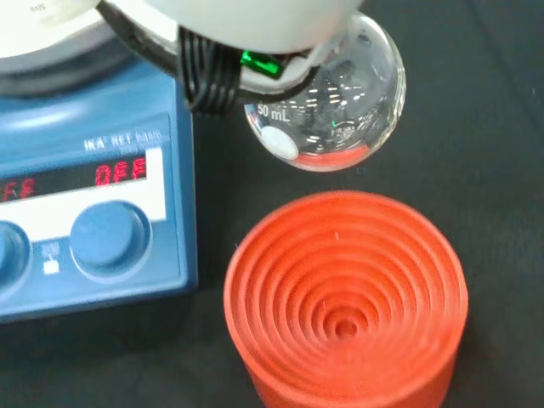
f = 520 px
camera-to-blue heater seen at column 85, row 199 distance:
265 millimetres
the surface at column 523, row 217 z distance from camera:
255 millimetres
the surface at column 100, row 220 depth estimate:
246 millimetres
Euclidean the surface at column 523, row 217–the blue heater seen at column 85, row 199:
217 millimetres
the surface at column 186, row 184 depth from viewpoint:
269 millimetres
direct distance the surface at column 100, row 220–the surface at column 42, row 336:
83 millimetres
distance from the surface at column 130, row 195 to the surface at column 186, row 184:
28 millimetres
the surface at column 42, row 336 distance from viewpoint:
280 millimetres
